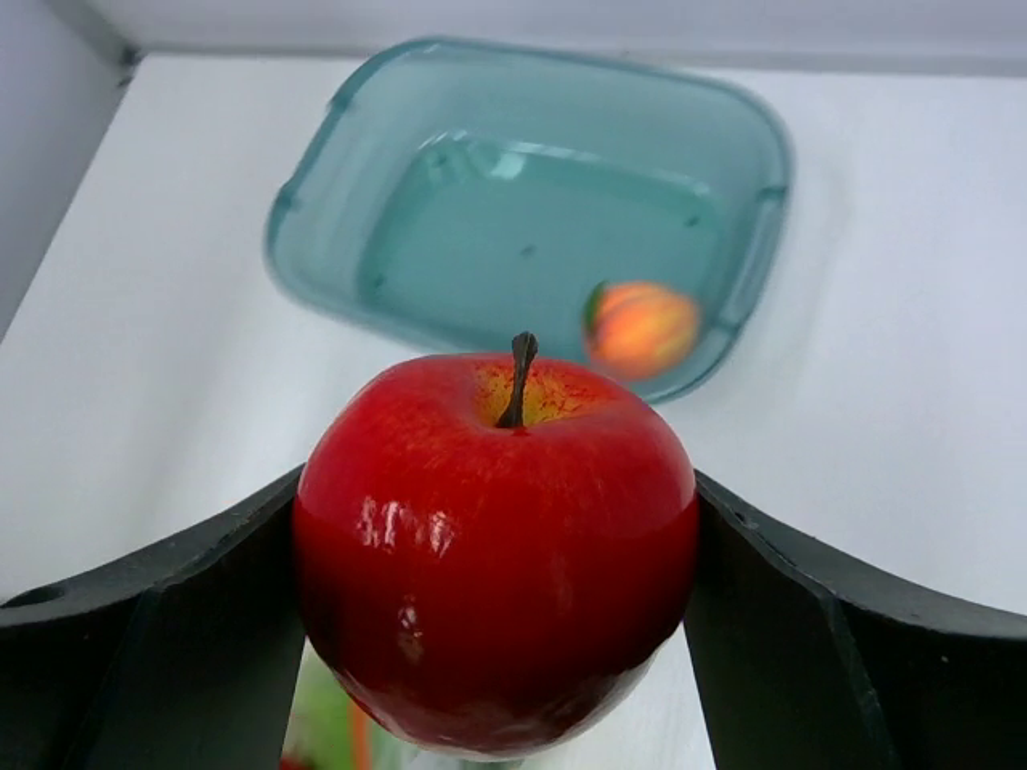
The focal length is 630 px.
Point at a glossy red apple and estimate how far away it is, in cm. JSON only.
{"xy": [499, 560], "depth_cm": 9.0}
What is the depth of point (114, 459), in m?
0.551
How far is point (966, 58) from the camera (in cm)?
48.6
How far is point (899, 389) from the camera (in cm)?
42.3
